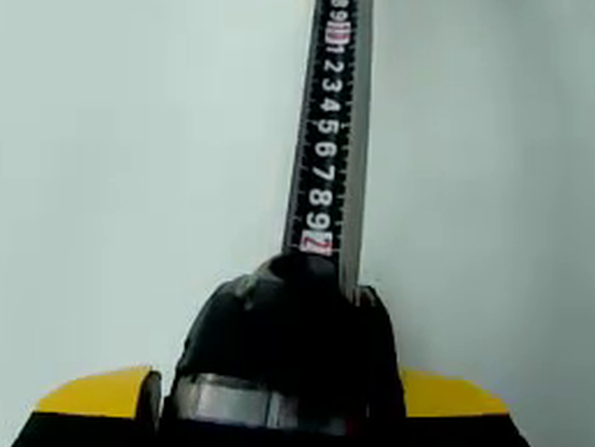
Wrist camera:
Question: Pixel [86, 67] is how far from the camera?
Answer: approx. 22.1 centimetres

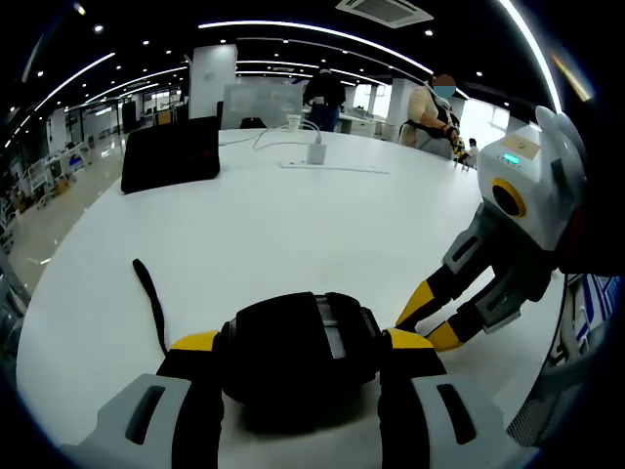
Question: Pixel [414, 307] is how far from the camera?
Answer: approx. 15.1 centimetres

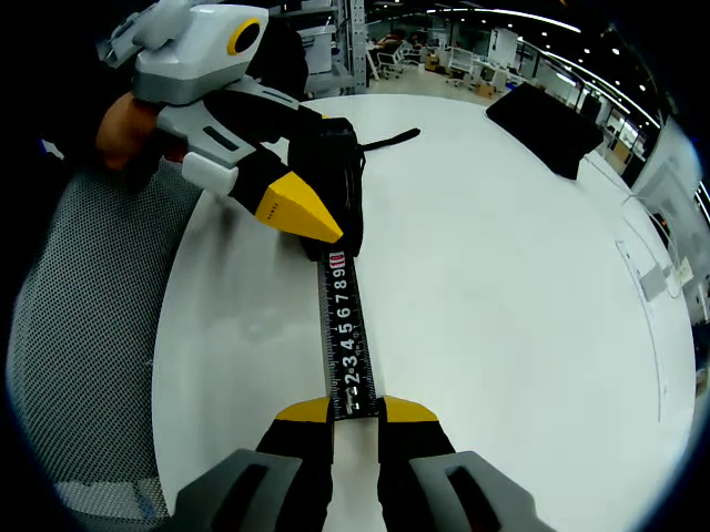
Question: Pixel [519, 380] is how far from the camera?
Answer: approx. 12.2 centimetres

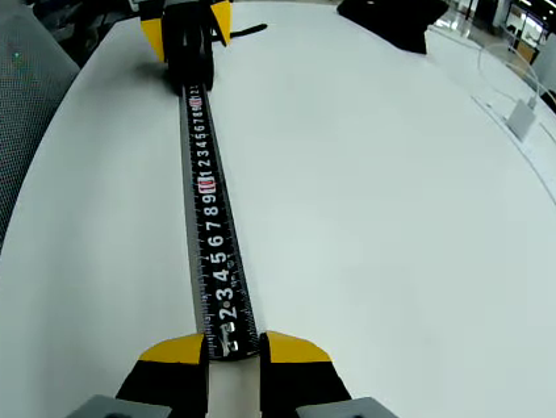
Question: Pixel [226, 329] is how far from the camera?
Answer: approx. 12.0 centimetres

